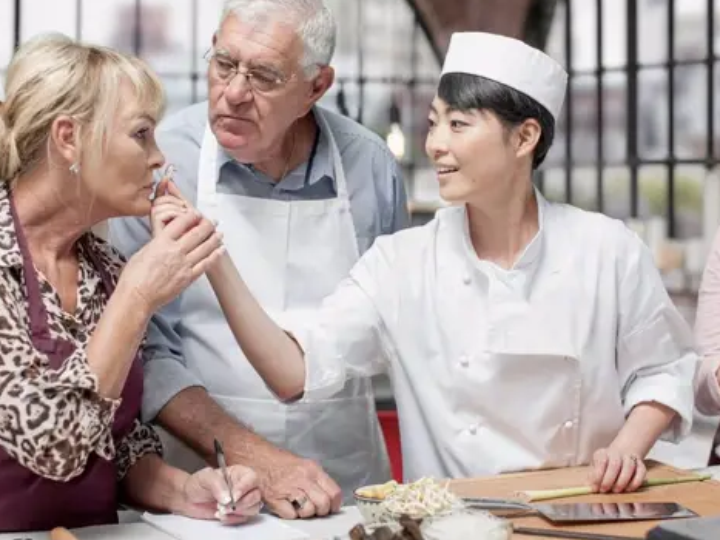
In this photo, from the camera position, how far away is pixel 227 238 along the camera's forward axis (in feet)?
9.63

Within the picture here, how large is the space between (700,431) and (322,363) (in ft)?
4.33

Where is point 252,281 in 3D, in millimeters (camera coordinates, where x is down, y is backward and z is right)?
(27, -2952, -248)

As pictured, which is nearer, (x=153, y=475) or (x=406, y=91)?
(x=153, y=475)

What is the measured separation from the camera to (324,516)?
2.31m

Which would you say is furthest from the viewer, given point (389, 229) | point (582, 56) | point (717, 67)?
point (582, 56)

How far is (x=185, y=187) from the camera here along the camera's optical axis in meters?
2.91

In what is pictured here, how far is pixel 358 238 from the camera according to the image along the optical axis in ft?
9.97

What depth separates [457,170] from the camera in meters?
2.56

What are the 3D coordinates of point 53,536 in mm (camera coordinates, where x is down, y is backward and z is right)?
(418, -2021, -482)

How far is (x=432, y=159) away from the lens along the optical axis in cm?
257

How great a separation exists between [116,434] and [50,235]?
0.40m

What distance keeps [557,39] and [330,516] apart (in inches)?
258

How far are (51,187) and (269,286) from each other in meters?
0.76

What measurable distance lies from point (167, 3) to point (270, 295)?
782cm

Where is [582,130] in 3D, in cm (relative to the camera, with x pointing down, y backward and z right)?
(-87, -803, 139)

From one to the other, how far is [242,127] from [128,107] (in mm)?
472

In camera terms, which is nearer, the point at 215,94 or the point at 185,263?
the point at 185,263

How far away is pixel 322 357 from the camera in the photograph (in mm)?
2595

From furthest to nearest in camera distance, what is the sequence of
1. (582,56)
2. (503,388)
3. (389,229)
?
(582,56), (389,229), (503,388)

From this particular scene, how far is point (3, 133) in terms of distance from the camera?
230 centimetres

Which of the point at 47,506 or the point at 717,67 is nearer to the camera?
the point at 47,506

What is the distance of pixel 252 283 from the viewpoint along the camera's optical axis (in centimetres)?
295
